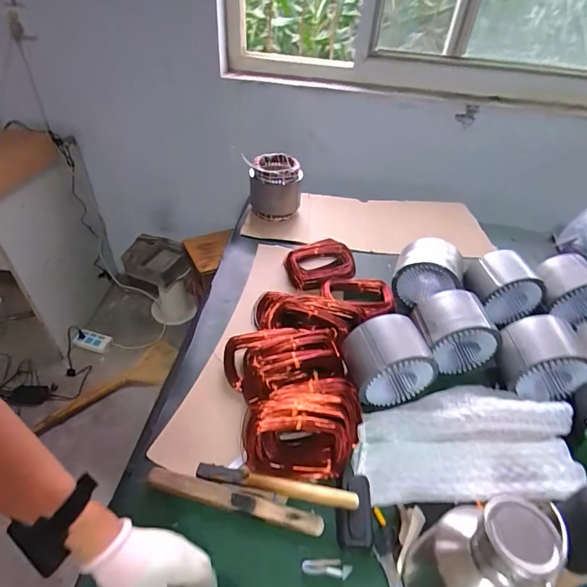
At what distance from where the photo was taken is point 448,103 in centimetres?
144.8

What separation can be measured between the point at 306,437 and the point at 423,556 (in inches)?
9.83

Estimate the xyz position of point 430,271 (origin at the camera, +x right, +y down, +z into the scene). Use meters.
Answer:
(0.317, -0.052, 0.913)

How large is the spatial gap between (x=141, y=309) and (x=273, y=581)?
1.63 meters

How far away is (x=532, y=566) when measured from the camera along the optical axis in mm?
388

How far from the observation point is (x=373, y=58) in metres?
1.40

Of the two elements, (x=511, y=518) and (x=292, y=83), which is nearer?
(x=511, y=518)

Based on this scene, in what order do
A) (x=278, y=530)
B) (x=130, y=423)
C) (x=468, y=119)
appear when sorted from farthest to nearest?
(x=130, y=423) > (x=468, y=119) > (x=278, y=530)

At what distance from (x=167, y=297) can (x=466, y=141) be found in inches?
58.34

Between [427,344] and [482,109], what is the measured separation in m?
1.04

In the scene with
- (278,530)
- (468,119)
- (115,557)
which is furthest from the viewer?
(468,119)

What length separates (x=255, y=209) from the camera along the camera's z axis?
4.083ft

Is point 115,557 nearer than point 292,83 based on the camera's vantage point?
Yes

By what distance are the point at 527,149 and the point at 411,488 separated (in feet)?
4.88

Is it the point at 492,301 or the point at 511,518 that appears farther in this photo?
the point at 492,301

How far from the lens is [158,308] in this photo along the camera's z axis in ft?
6.36

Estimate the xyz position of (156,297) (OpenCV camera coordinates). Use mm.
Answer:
(-708, 19, 2038)

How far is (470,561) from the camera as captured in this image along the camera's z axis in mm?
470

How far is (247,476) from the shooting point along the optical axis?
0.64 metres

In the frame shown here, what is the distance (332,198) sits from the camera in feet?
4.38

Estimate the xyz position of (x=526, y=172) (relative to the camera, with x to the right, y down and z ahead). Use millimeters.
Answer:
(986, -511, 1666)

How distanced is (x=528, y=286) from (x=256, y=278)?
0.64 meters

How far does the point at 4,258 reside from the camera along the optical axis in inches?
58.71
